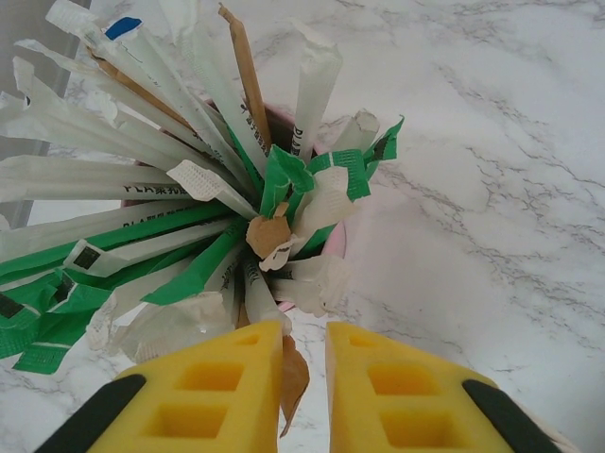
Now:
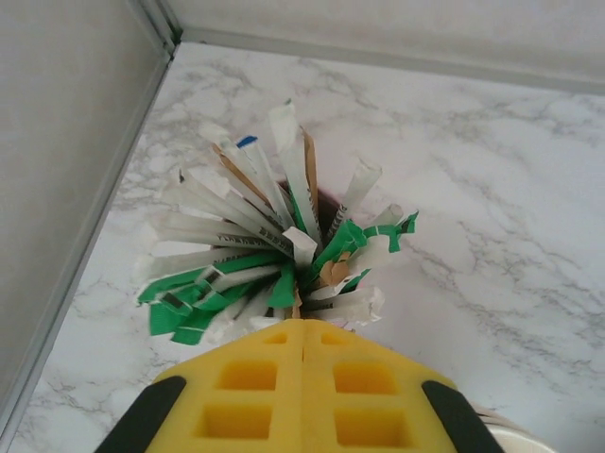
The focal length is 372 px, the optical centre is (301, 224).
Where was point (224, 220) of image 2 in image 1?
[140, 162]
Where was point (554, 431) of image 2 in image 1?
[581, 392]
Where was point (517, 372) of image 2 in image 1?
[538, 326]
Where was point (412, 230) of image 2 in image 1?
[393, 154]
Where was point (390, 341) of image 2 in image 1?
[386, 297]
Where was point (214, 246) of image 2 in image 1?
[125, 202]
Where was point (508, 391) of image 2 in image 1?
[526, 349]
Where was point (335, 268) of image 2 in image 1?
[261, 230]
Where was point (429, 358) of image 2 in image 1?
[432, 315]
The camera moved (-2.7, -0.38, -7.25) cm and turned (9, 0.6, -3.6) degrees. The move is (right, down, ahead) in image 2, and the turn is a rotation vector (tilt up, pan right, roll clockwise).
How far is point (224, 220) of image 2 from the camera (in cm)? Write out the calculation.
Match in image 1: (140, 162)
Lens distortion: small
Corrected for the turn = (140, 162) rotated by (-9, -0.6, 3.6) degrees = (140, 211)
Shift in x = 140 - 224 = -84 px
Pixels from centre = 140 - 301 = -161 px
Depth = (focal length * move right - pixels from centre * move ahead) / shift = (372 * (-2.7) - (-161) * (-7.25)) / (-84) = (-1004.4 - 1167.25) / (-84) = -2171.65 / (-84) = 25.9 cm
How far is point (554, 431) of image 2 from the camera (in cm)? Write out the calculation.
Match in image 1: (581, 392)
Lens distortion: small
Corrected for the turn = (581, 392) rotated by (-9, -0.6, 3.6) degrees = (587, 486)
Shift in y = 486 - 431 = 55 px
Pixels from centre = 486 - 224 = 262 px
Depth = (focal length * move down - pixels from centre * move ahead) / shift = (372 * (-0.38) - 262 * (-7.25)) / 55 = (-141.36 - (-1899.5)) / 55 = 1758.14 / 55 = 32.0 cm
